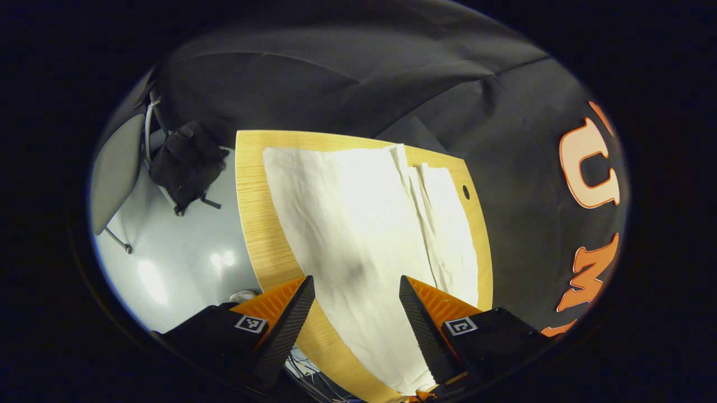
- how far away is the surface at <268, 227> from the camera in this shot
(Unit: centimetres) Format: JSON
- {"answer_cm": 16.7}
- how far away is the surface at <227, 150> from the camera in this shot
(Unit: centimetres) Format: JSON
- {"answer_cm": 69.5}
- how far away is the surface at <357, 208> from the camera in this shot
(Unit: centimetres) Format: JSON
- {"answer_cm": 23.5}
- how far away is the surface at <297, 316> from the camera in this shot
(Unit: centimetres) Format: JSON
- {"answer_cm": 9.2}
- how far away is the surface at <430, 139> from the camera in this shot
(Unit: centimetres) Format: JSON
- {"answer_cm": 67.4}
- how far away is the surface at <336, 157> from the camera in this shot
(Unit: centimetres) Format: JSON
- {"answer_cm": 24.1}
